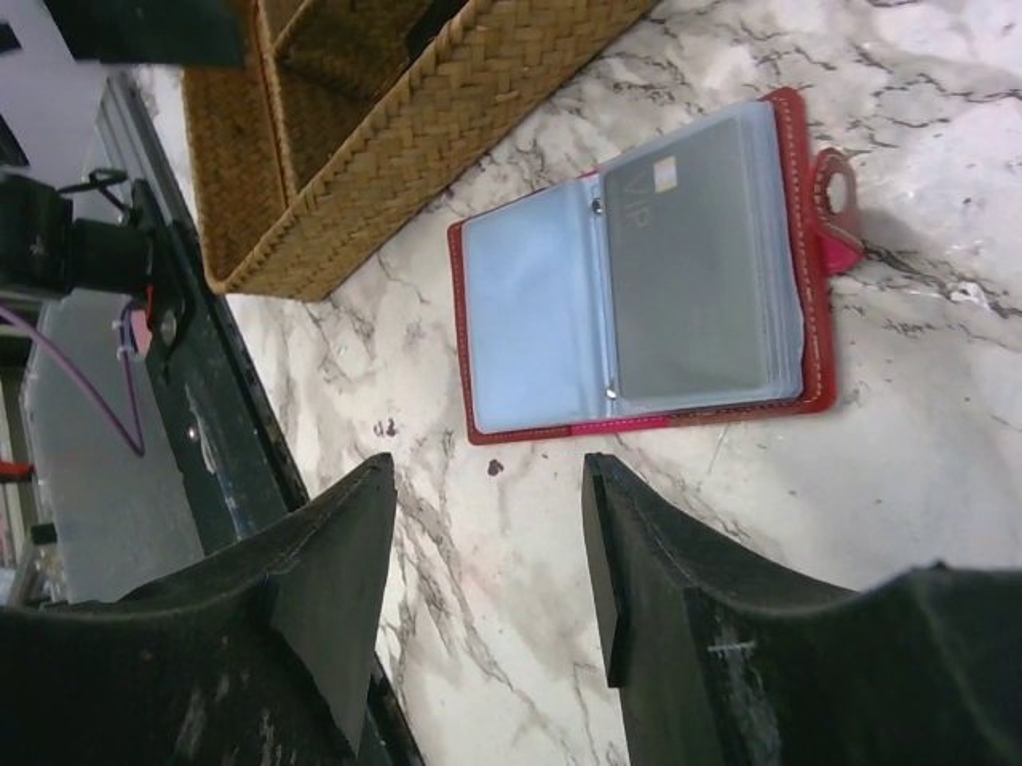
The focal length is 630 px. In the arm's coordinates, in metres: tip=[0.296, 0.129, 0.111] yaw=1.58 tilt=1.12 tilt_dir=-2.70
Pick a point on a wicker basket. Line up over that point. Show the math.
Wicker basket: at (281, 235)
Spot straight below the gripper: (684, 457)
Gap right in the image ≈ -0.179 m
Gap up in the image ≈ 0.109 m
Image right, in the arm's axes = (cos(yaw), sin(yaw)) = (cos(1.58), sin(1.58)) = (-0.009, 1.000)
Image up, in the arm's axes = (-sin(yaw), cos(yaw)) = (-1.000, -0.009)
Move = gap right · image right + gap up · image up = -0.179 · (-0.009, 1.000) + 0.109 · (-1.000, -0.009) = (-0.107, -0.180) m
Target = tip + move = (0.296, 0.129) + (-0.107, -0.180) = (0.189, -0.051) m
Length of the move = √((-0.107)² + (-0.180)²) = 0.209 m
Lined up before the move (within 0.02 m)? 0.209 ≥ 0.02, so no
